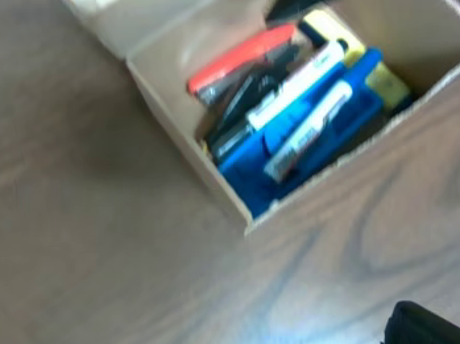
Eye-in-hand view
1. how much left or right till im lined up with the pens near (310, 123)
Should be 9.6 centimeters to the right.
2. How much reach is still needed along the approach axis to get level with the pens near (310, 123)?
About 23.9 centimeters, forward only.
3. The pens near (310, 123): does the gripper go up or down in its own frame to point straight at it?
You'd move down.
